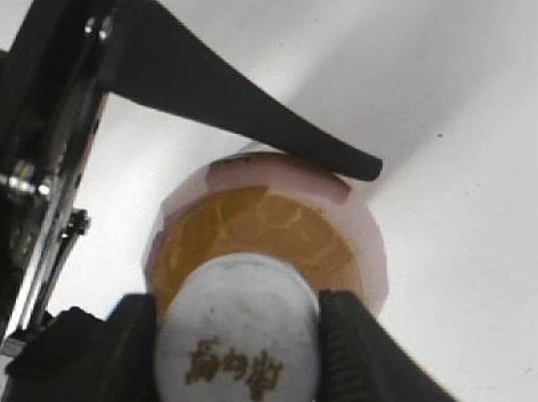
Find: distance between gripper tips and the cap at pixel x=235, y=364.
14 mm

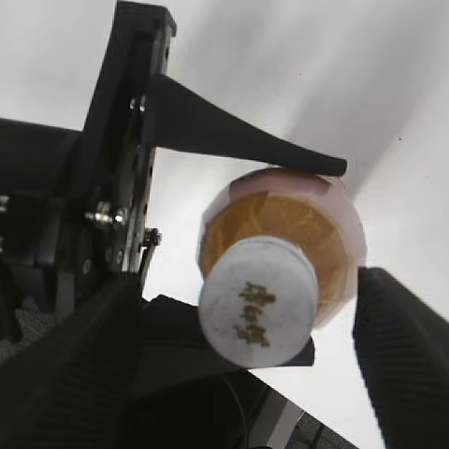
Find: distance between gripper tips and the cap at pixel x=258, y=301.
11 mm

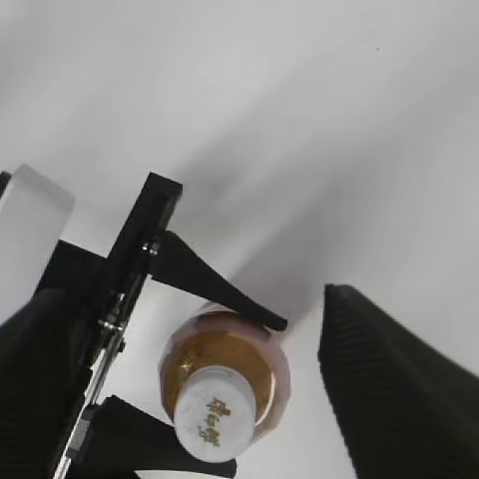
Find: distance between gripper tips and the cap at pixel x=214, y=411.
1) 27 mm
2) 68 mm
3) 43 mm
2)

